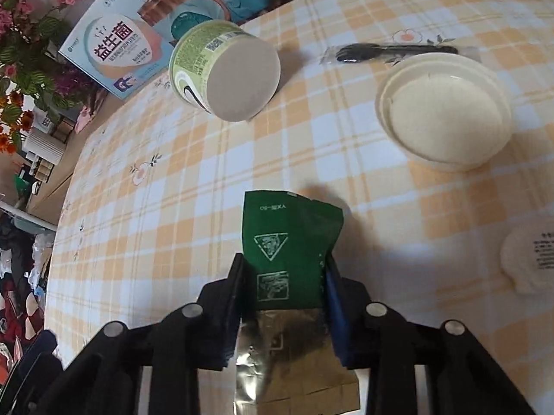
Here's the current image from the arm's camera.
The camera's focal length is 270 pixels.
[request] If the photo were read like a map with north at the top, which of the lid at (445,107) or the green packet at (291,231) would be further north?
[reply] The lid
[request] To centre the lid in the photo, should the lid be slid right or left, as seen from the camera?
[reply] Left
[request] If a person looks straight into the lens, is the lid on their right side relative to the green packet at (291,231)?
[reply] No
